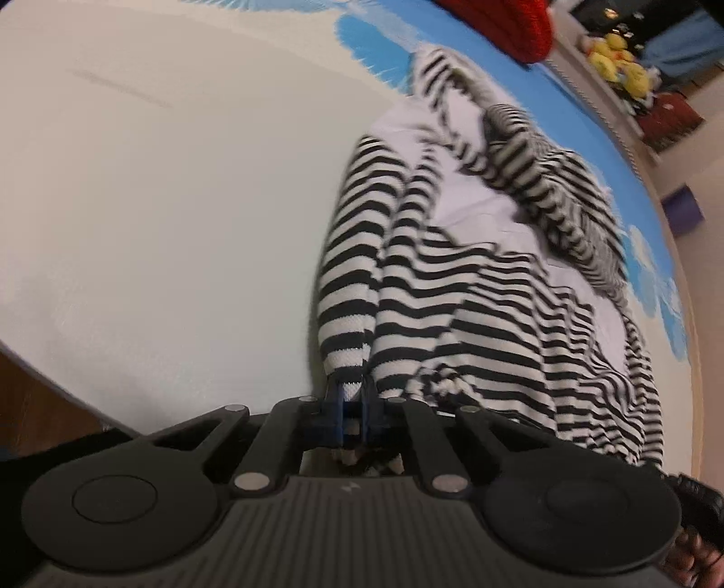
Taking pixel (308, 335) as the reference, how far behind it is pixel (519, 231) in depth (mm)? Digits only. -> 102
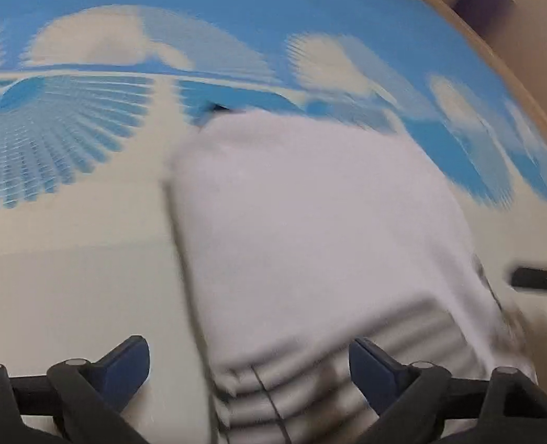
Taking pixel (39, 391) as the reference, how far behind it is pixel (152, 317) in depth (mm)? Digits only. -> 141
